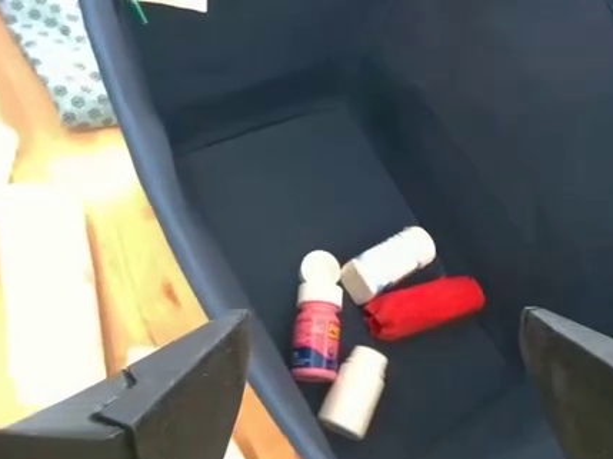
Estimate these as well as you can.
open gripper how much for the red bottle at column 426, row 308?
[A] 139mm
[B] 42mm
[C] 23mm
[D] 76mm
[B] 42mm
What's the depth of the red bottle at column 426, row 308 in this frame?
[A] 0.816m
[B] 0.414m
[B] 0.414m
